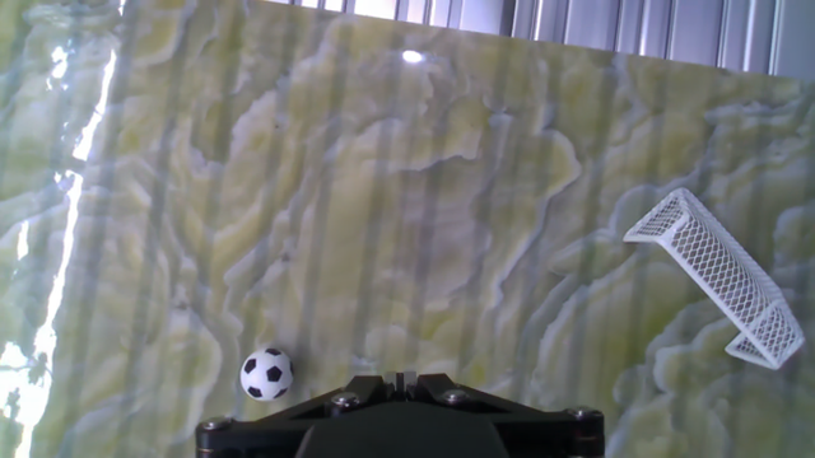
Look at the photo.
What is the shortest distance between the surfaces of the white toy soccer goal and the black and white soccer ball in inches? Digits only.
10
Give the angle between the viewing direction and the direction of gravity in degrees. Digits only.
2
